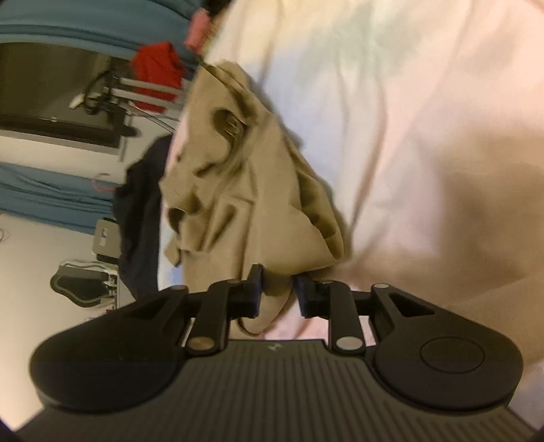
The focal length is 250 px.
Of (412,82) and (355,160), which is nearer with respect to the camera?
(412,82)

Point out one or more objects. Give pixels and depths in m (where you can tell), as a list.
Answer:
- tan garment [245, 177]
- monitor [57, 112]
- dark garment [142, 211]: 0.568 m

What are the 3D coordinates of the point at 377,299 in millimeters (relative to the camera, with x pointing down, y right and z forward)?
(31, 35, 80)

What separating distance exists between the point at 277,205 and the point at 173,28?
56.82 inches

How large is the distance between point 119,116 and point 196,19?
85.4 centimetres

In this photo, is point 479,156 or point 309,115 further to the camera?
point 309,115

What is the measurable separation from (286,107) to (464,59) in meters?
0.17

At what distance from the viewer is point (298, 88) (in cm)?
21.5

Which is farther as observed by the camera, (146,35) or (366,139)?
(146,35)

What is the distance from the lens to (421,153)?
11.1 centimetres

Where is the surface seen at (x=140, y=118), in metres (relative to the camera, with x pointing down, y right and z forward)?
(-0.621, -0.901, 1.422)

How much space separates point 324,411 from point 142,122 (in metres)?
1.79

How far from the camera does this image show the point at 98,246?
114.4 centimetres

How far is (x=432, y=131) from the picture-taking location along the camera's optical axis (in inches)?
4.12

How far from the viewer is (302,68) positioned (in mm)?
214

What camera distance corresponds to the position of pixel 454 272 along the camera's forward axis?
0.09 meters

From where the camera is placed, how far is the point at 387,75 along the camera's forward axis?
0.13 metres

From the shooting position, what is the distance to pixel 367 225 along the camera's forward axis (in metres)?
0.14
